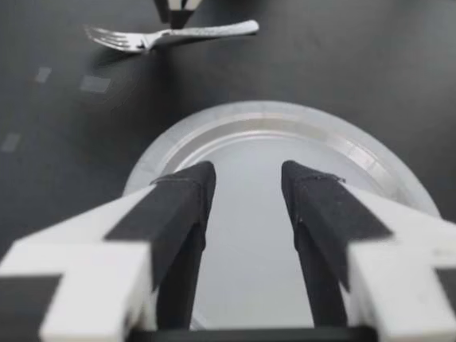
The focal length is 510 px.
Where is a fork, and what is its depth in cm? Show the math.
Pixel: (131, 43)
Edge pixels: (93, 40), (246, 35)
Apparent span = √((246 - 93)² + (40 - 35)²) = 153 px
True span ≈ 16.1 cm
Distance from the camera = focal length · true span / apparent span = 510 · 16.1 / 153 = 53.7 cm
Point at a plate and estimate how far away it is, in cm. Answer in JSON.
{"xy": [250, 286], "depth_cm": 36.9}
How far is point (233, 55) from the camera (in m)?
0.529
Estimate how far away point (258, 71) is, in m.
0.521
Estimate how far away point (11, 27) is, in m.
0.487
